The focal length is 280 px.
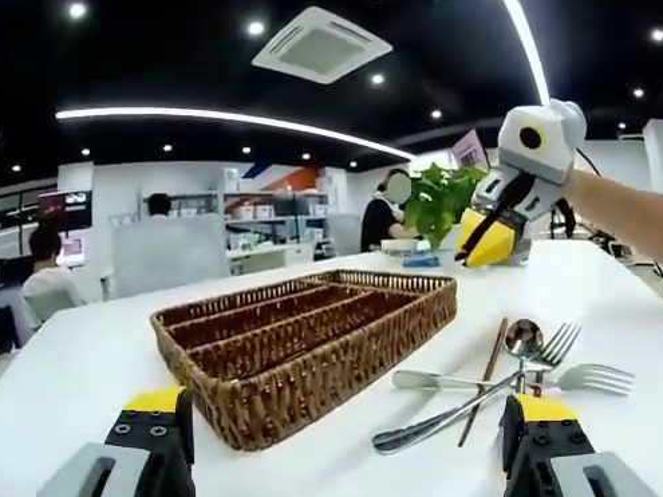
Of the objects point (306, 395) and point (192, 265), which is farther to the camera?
point (192, 265)

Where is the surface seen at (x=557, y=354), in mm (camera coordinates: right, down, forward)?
(203, 95, 182)

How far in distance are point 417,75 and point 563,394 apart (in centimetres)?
318.2

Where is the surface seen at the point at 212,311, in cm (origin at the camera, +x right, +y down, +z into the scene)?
(-16.1, 8.3, 35.0)

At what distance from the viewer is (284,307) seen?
363 mm

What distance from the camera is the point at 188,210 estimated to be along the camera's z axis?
3.58 meters

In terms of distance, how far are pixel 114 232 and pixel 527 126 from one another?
3.602 ft

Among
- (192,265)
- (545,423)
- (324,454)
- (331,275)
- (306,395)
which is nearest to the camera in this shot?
(545,423)

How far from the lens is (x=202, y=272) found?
3.143 feet

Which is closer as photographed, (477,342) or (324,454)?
(324,454)

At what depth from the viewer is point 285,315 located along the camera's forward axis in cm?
36.1

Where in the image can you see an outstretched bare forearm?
(636,217)

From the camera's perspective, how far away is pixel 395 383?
0.20m

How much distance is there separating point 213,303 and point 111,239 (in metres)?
0.73

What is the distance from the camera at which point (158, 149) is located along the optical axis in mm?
3456

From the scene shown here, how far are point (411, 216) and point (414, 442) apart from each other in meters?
0.69

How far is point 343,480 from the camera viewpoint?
107mm

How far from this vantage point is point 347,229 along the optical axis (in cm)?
194.6
